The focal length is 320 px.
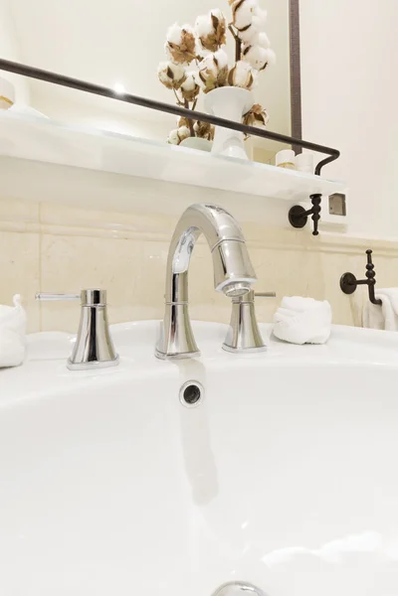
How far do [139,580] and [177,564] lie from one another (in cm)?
4

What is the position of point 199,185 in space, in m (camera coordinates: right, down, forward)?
(0.00, -0.24, 0.69)

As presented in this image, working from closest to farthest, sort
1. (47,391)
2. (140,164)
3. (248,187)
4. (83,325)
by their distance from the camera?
1. (47,391)
2. (83,325)
3. (140,164)
4. (248,187)

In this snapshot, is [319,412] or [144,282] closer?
[319,412]

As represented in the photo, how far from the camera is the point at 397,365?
42 cm

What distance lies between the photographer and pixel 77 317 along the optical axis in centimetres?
57

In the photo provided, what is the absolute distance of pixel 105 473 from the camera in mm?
355

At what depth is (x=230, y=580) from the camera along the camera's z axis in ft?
1.15

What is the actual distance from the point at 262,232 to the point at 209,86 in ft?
1.07

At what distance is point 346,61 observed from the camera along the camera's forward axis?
0.92 m

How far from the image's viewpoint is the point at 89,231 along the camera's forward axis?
59 cm

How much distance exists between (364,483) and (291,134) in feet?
2.64

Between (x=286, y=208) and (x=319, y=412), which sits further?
(x=286, y=208)

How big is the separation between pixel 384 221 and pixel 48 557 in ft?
3.42

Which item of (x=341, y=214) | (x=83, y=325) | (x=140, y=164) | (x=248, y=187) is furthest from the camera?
(x=341, y=214)

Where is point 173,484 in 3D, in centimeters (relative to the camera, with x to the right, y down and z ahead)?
(-3, 23, 39)

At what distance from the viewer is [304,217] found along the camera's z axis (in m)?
0.78

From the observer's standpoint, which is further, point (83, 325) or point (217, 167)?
point (217, 167)

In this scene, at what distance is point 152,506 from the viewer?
1.22 feet

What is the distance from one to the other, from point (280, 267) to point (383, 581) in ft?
1.82

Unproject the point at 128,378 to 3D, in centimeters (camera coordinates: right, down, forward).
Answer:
(-8, 9, 38)

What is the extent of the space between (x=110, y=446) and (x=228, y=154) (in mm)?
562

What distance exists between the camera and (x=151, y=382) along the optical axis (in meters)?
0.39
